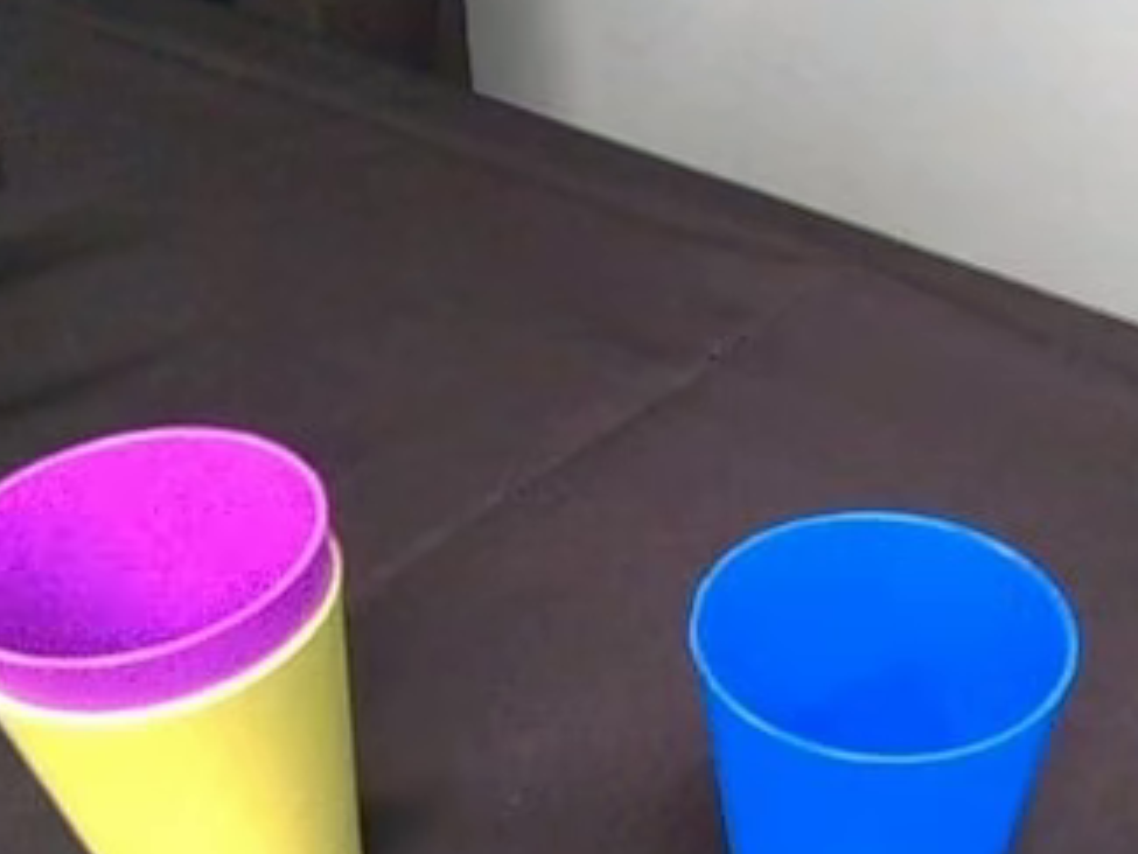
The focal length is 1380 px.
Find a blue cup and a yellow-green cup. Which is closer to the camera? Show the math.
Blue cup: pixel (880, 761), depth ≈ 20.5 cm
Yellow-green cup: pixel (222, 820), depth ≈ 23.5 cm
Compare the depths: 20.5 < 23.5
Answer: blue cup
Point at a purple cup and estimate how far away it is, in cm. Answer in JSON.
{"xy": [131, 554], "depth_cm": 25.7}
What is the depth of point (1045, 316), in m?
0.472
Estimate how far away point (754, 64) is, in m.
0.864
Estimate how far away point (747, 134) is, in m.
0.897
